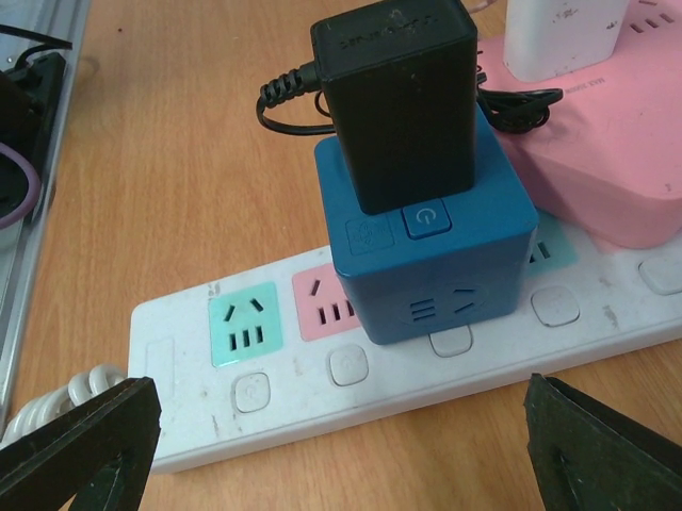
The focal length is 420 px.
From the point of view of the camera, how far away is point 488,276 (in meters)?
0.13

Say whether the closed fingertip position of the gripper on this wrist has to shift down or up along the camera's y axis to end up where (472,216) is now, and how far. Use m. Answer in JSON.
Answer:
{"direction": "up", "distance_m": 0.044}

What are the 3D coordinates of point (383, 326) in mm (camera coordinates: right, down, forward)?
(16, 27, 151)

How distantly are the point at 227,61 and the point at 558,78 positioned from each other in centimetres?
26.9

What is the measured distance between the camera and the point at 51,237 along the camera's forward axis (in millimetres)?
296

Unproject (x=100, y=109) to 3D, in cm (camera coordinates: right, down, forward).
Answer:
(-20.7, -12.5, 36.2)

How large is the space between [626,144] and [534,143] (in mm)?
31

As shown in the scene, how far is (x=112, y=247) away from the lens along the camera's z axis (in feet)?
0.91

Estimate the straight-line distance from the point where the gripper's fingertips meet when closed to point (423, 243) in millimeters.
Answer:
49

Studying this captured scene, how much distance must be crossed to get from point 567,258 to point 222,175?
214 millimetres

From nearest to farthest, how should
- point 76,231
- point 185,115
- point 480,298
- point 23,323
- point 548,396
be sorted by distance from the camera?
point 548,396
point 480,298
point 23,323
point 76,231
point 185,115

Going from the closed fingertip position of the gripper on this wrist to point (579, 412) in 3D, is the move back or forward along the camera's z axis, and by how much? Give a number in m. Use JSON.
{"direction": "back", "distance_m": 0.022}

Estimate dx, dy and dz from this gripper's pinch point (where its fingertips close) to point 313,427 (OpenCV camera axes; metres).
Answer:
(-0.010, 0.036, 0.071)

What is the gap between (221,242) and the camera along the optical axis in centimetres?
25.6

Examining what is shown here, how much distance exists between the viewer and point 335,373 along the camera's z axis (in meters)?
0.17

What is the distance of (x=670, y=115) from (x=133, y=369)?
244mm

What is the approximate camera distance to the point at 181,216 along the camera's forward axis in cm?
27.4

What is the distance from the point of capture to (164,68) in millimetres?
368

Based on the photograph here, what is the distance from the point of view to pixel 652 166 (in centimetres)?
14.4

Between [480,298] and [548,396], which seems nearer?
[548,396]

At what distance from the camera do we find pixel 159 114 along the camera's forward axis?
33.7cm

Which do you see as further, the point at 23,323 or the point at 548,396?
the point at 23,323

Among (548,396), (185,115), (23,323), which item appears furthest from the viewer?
(185,115)

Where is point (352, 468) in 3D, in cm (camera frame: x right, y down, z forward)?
(0.6, 9.2, 17.7)

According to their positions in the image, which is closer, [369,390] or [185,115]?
[369,390]

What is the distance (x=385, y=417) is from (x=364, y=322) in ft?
0.20

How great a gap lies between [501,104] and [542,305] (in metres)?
0.08
